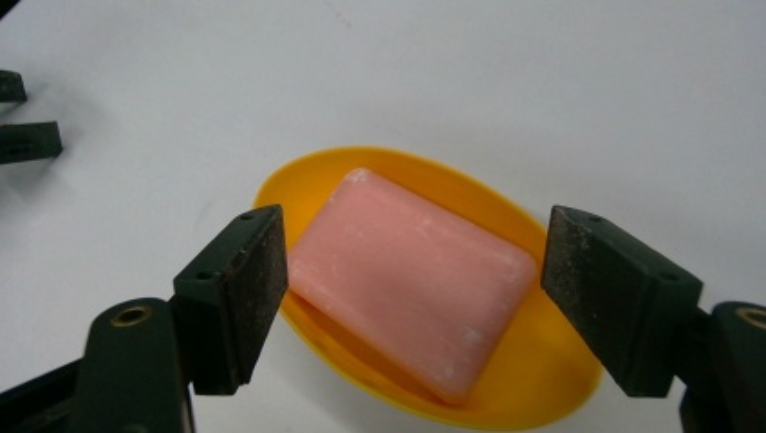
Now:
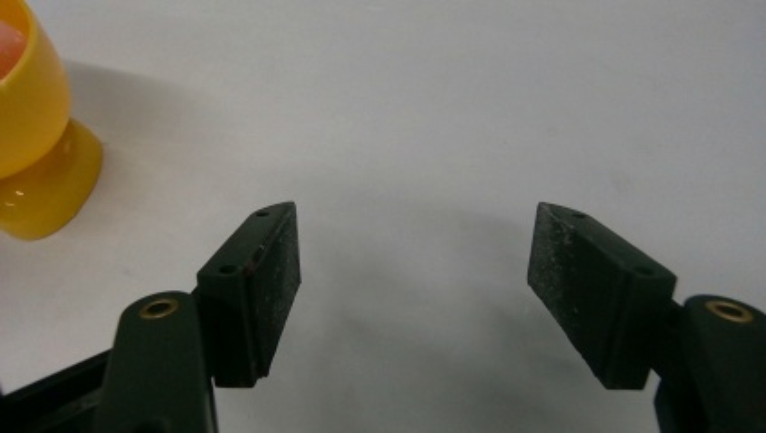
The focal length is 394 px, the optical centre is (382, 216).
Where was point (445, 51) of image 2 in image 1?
out of view
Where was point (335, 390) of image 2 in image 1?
out of view
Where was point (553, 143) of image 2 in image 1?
out of view
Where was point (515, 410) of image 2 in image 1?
out of view
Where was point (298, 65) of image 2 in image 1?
[706, 233]
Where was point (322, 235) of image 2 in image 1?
out of view
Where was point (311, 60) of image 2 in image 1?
[721, 228]
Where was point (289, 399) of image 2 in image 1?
out of view
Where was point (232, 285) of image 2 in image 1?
on the gripper
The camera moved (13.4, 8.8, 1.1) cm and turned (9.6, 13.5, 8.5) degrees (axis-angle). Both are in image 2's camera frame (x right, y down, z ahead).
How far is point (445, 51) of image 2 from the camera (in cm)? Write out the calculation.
In image 1: out of view, so can't triangulate
Estimated depth ≈ 17.7 cm
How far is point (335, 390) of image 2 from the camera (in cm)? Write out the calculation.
In image 1: out of view, so can't triangulate
Estimated depth ≈ 10.8 cm
